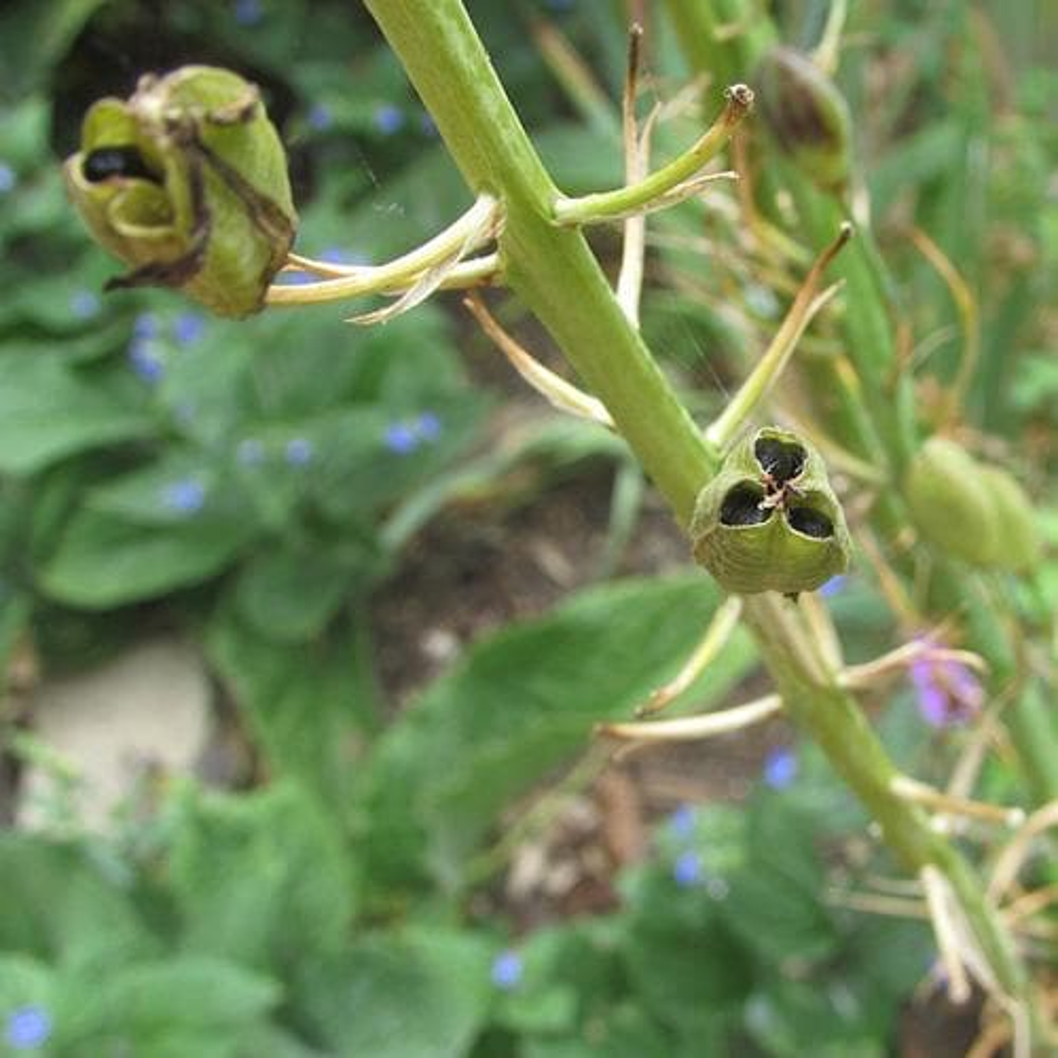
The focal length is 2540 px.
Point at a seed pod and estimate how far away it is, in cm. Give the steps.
Position in the image: (187, 187)
Edge pixels: (132, 96), (261, 305)
Size in the image = √((261 - 132)² + (305 - 96)²) = 246 px
Physical size ≈ 1.9 cm
Distance = focal length × physical size / size in the image = 2540 × 1.9 / 246 = 19.6 cm
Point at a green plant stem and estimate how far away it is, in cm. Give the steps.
Position in the image: (663, 174)
Edge pixels: (559, 223), (752, 104)
Size in the image = √((752 - 559)² + (223 - 104)²) = 227 px
Physical size ≈ 1.9 cm
Distance = focal length × physical size / size in the image = 2540 × 1.9 / 227 = 21.3 cm
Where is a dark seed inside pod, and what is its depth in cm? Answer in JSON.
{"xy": [115, 163], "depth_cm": 19.3}
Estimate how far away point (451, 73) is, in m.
0.203
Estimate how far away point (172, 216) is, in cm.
19.4
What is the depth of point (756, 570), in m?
0.205
